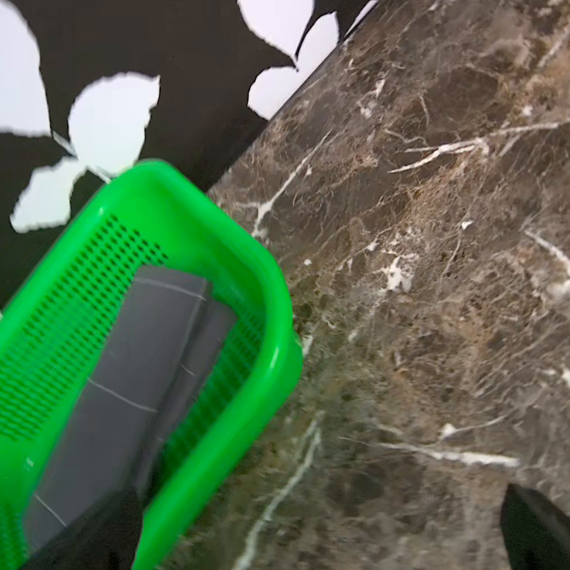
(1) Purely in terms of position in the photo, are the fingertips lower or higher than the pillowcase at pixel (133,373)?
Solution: Lower.
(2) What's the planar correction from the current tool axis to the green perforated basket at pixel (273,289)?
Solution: 32 millimetres to the left, 24 millimetres down.
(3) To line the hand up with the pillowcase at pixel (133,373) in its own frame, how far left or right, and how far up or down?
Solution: 164 millimetres to the left, 119 millimetres down.
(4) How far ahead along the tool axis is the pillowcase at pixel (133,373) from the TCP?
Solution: 203 millimetres.
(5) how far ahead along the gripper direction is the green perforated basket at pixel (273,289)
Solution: 165 millimetres.
